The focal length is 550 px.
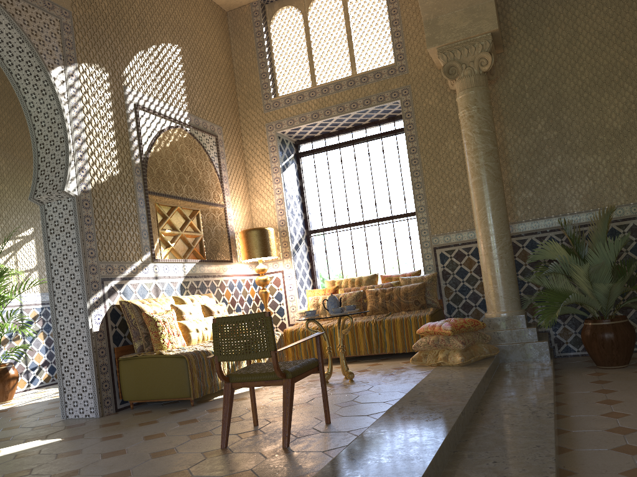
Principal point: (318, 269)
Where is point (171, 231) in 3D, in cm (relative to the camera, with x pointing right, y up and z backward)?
(-268, 69, -1002)

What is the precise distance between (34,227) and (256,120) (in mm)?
5883

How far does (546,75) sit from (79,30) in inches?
311

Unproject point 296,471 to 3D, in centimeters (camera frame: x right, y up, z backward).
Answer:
(-17, -152, -414)

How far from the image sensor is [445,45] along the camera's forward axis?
9634 mm

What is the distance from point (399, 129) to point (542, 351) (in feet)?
18.7

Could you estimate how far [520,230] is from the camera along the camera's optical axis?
10141 millimetres

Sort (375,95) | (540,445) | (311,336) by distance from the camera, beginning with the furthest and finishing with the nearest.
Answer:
(375,95), (311,336), (540,445)

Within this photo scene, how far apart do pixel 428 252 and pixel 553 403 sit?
5.19 m

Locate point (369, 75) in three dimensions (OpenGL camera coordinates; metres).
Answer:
(1.04, 3.97, -11.25)

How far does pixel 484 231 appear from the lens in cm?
953

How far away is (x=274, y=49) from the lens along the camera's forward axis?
1239 cm

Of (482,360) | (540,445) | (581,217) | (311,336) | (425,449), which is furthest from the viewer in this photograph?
(581,217)

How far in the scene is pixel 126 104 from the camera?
29.5 ft

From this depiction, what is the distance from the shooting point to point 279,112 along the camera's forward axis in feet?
39.6

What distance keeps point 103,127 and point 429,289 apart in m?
6.23

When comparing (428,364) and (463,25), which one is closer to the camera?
(428,364)

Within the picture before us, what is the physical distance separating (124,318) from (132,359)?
75 centimetres

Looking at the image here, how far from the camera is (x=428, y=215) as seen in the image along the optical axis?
10.8m

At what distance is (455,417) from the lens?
5144 millimetres

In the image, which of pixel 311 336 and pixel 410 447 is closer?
pixel 410 447

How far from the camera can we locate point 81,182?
7861mm

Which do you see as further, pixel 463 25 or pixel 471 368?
pixel 463 25
